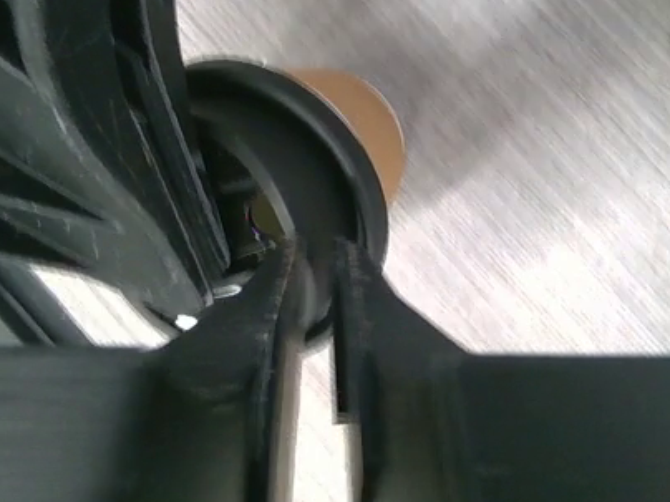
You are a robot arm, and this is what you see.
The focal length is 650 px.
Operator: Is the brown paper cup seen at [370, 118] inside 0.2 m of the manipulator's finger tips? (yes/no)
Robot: yes
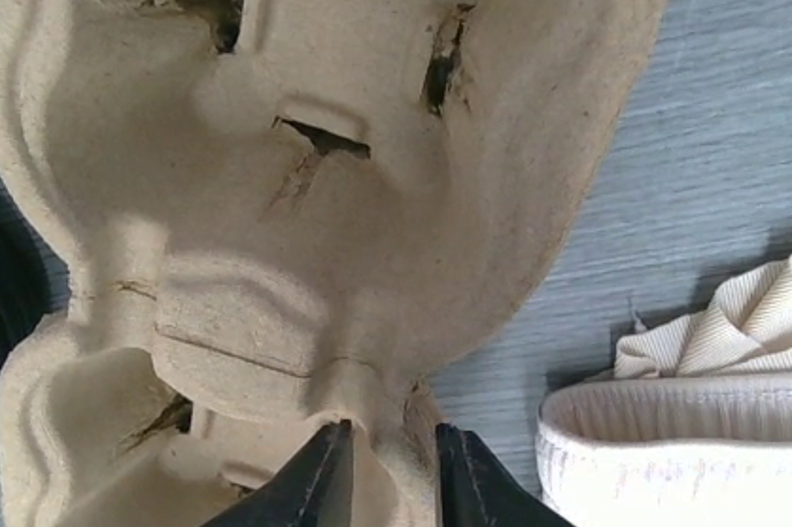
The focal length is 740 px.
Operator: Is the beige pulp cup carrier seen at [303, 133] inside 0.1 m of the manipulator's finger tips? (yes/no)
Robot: yes
